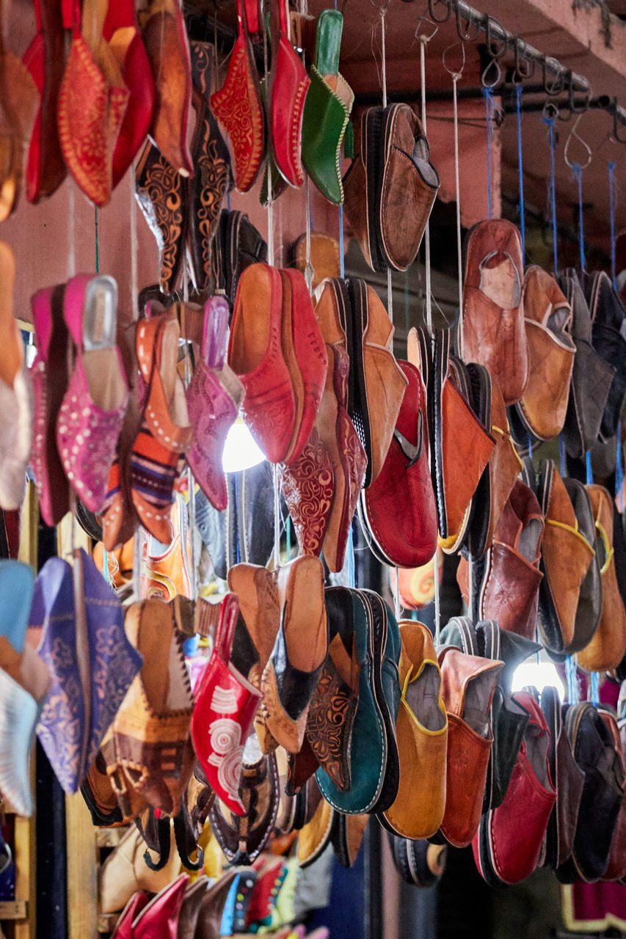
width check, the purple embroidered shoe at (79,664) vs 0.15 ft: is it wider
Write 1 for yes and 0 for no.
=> 1
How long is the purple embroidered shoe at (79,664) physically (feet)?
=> around 0.8 ft
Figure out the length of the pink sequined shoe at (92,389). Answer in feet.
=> around 0.8 ft
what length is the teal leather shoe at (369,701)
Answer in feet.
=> around 0.9 ft
